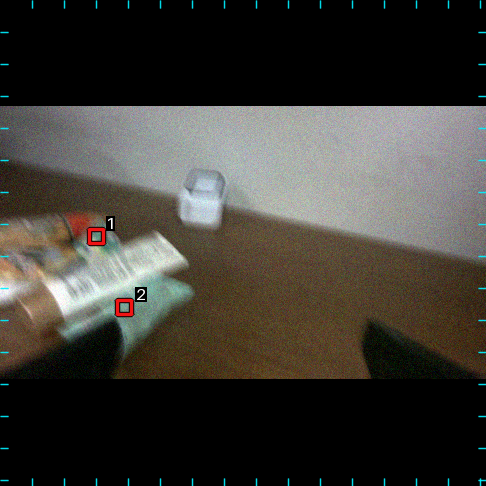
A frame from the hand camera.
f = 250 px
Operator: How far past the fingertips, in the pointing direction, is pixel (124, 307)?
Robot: Around 150 mm to go.
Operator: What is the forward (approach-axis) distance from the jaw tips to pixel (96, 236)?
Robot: Something like 267 mm.
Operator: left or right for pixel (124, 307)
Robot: Hmm, left.
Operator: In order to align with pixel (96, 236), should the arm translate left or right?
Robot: Hmm, left.
